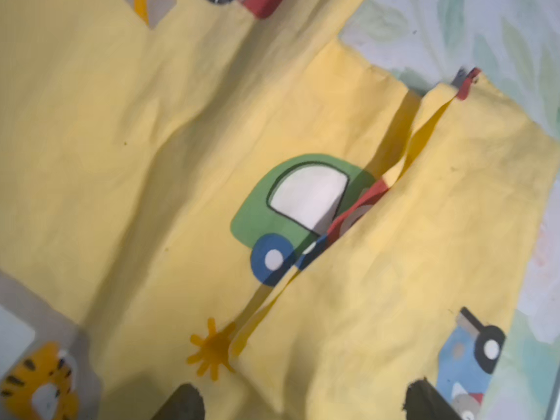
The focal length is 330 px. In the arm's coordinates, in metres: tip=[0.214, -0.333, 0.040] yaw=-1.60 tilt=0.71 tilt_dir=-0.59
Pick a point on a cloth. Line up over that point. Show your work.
Cloth: at (80, 146)
Going straight down, the gripper lands at: (275, 359)
Offset right in the image ≈ -0.063 m
Offset up in the image ≈ 0.066 m
Image right, in the arm's axes = (cos(yaw), sin(yaw)) = (cos(-1.60), sin(-1.60)) = (-0.029, -1.000)
Image up, in the arm's axes = (-sin(yaw), cos(yaw)) = (1.000, -0.029)
Move = offset right × image right + offset up × image up = -0.063 × (-0.029, -1.000) + 0.066 × (1.000, -0.029) = (0.068, 0.061) m
New position = tip + move = (0.214, -0.333) + (0.068, 0.061) = (0.282, -0.272) m
Distance to move = √(0.068² + 0.061²) = 0.091 m
Lined up to begin with (within 0.02 m)? 0.091 ≥ 0.02, so no
